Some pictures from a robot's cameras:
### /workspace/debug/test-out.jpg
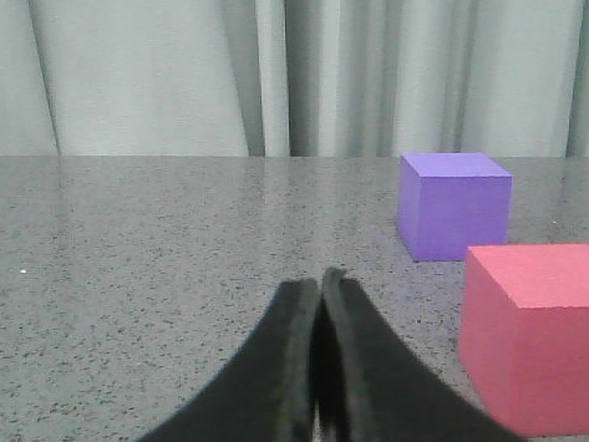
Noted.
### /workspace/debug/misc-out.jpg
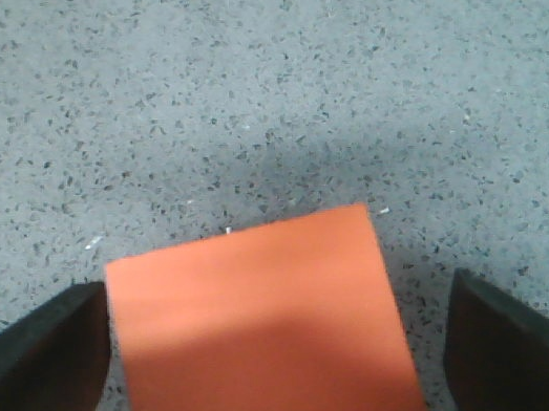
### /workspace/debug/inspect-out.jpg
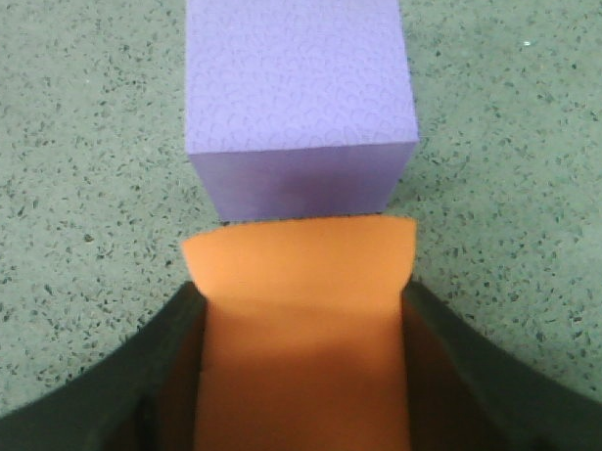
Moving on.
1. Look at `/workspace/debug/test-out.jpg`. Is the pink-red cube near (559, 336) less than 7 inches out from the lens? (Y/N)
N
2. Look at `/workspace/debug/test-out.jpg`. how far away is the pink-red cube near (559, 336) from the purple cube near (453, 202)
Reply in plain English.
I'd say 6.6 inches.
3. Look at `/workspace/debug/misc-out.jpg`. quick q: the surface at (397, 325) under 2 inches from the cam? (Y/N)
N
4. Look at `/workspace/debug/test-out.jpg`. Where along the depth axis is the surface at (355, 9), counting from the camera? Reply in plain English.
The camera is 24.5 inches from the surface at (355, 9).
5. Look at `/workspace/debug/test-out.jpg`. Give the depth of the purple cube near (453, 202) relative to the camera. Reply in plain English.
15.5 inches.
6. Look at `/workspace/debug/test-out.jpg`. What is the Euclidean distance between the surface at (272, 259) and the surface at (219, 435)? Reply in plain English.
It comes to 13.5 inches.
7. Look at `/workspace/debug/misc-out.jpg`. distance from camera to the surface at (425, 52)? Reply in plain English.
Looks like 8.0 inches.
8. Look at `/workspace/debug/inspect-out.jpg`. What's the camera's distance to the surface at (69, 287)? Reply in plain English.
The depth is 6.8 inches.
